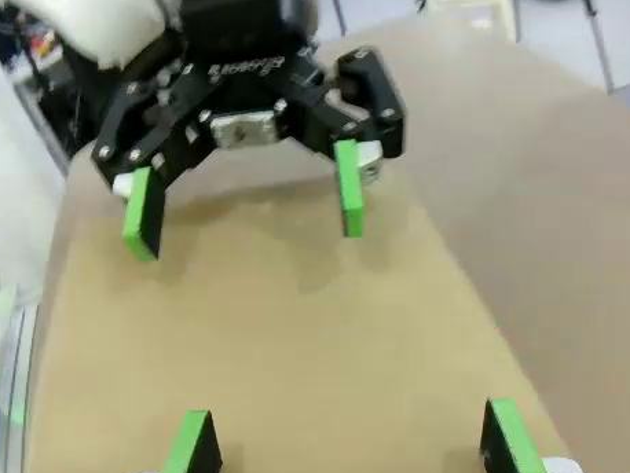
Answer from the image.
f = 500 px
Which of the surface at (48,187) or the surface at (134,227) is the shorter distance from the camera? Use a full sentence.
Comparing the surface at (48,187) and the surface at (134,227), the smaller distance from the camera belongs to the surface at (134,227).
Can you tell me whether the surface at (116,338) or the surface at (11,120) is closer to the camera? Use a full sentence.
Of the surface at (11,120) and the surface at (116,338), the one nearer the lens is the surface at (116,338).
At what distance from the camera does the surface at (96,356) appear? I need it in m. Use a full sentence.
The camera is separated from the surface at (96,356) by 0.196 meters.
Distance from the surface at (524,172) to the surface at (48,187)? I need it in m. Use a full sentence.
Measured in 3D, the distance from the surface at (48,187) to the surface at (524,172) is 1.782 meters.
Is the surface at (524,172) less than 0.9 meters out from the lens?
yes
